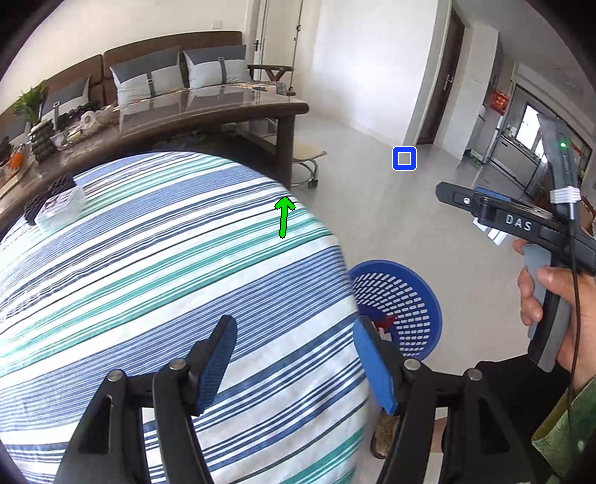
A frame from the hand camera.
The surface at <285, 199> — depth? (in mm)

271 mm

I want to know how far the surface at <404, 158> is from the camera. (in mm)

1764 mm

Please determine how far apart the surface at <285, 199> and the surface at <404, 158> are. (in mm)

1983 mm

